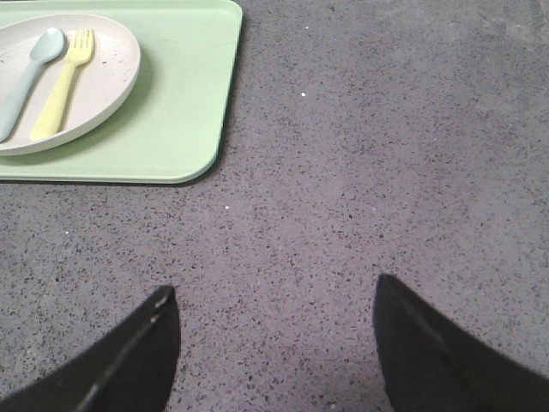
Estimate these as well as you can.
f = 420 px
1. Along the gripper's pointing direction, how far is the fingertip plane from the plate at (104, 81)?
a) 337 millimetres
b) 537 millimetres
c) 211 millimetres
a)
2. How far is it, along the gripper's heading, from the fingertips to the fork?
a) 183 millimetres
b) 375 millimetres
b)
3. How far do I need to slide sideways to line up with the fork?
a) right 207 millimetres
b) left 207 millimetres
b)
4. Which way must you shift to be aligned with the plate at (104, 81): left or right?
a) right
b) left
b)
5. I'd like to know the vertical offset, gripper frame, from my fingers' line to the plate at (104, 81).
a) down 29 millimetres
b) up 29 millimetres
b)
